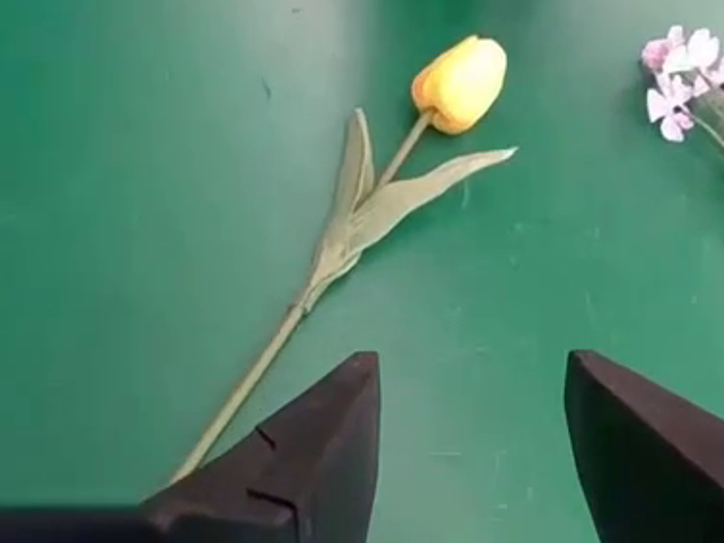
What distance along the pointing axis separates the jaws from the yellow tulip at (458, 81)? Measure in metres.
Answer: approximately 0.187 m
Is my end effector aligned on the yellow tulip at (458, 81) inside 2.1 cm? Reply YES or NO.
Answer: NO
